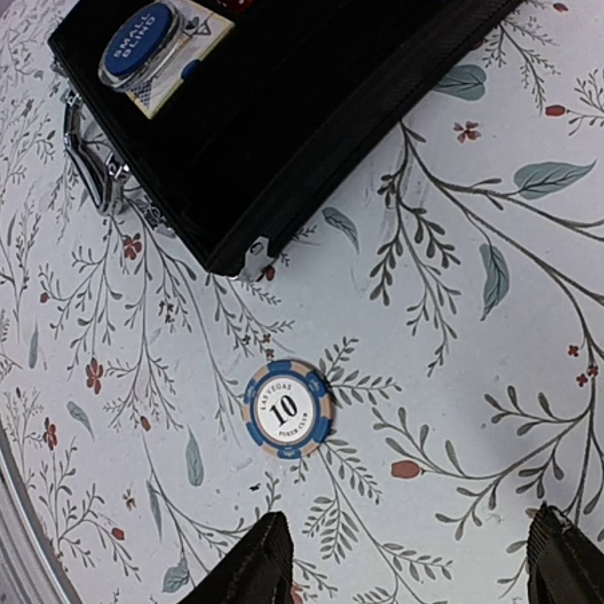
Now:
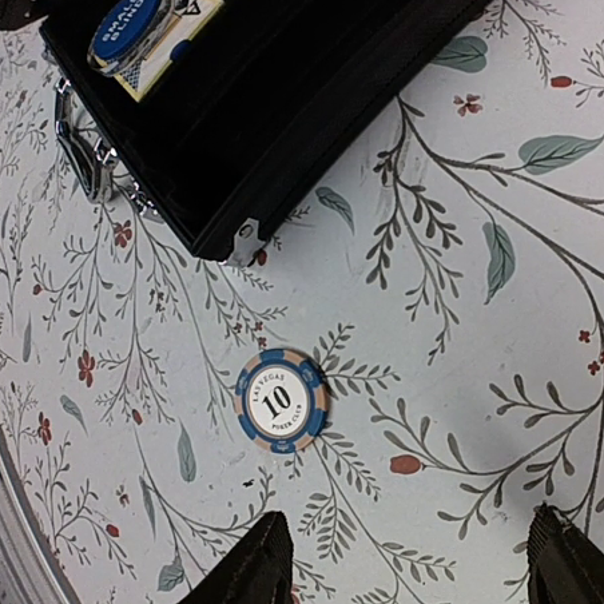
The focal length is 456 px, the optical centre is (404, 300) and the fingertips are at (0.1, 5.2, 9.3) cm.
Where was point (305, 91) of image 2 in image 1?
[312, 114]
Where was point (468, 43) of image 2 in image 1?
[468, 71]
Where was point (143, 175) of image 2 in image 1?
[157, 192]
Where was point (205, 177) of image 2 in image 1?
[216, 195]
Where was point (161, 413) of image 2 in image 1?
[169, 420]
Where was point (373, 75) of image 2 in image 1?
[379, 102]
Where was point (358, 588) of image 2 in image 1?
[359, 587]
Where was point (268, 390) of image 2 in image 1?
[276, 399]
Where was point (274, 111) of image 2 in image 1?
[283, 133]
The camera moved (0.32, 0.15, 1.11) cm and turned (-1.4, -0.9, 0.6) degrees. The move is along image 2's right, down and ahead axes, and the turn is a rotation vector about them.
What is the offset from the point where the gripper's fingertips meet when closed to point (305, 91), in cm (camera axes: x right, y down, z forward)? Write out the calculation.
Same point in image 1: (312, 114)
Lens distortion: too large to triangulate
Depth by eye ~ 17.5 cm
Right of the camera ~ -4.2 cm
Down from the camera ~ -8.8 cm
Offset = (right, down, depth) - fingertips = (-4.2, -8.8, 17.5) - (0.1, 5.2, 9.3) = (-4.3, -14.0, 8.2) cm
Between the fingers? no
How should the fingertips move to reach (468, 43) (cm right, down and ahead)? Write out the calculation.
Same point in image 1: (468, 71)
Lens distortion: too large to triangulate
Depth by eye ~ 16.6 cm
Right of the camera ~ 2.6 cm
Down from the camera ~ -10.6 cm
Offset = (right, down, depth) - fingertips = (2.6, -10.6, 16.6) - (0.1, 5.2, 9.3) = (2.5, -15.8, 7.3) cm
Between the fingers? no
